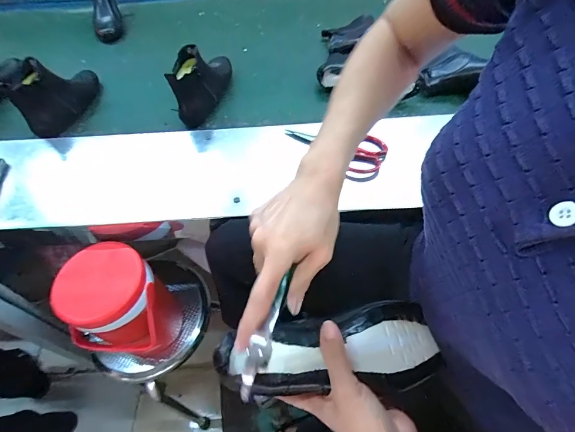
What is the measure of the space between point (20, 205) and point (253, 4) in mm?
943

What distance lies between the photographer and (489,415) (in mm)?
328

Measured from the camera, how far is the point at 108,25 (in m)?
1.006

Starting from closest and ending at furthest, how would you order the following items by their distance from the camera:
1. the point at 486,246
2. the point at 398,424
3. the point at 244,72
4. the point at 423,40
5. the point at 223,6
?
the point at 486,246 < the point at 398,424 < the point at 423,40 < the point at 244,72 < the point at 223,6

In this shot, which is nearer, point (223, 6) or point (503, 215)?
point (503, 215)

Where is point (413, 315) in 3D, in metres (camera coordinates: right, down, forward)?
(0.129, 0.102, 0.335)

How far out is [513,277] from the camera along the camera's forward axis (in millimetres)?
176

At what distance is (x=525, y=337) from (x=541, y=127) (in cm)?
10.8

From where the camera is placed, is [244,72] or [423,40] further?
[244,72]

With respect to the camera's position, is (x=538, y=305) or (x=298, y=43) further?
(x=298, y=43)

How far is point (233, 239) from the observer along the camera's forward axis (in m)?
0.587

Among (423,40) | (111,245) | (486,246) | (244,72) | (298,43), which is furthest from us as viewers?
(298,43)

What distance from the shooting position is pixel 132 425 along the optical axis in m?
1.034

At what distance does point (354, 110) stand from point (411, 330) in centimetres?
22.4

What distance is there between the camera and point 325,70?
0.771 metres

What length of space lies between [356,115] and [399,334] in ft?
0.711

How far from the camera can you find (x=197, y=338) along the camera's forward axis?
0.750 m

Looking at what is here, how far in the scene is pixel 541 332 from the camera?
0.163 m

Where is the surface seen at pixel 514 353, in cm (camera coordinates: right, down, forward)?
(12.1, 7.3, 17.5)

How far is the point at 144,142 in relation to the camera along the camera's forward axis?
26.91 inches

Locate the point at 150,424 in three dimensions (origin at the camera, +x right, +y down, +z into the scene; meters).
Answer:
(-0.442, 0.670, 1.057)

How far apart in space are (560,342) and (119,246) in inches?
23.48

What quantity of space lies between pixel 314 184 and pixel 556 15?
184 millimetres
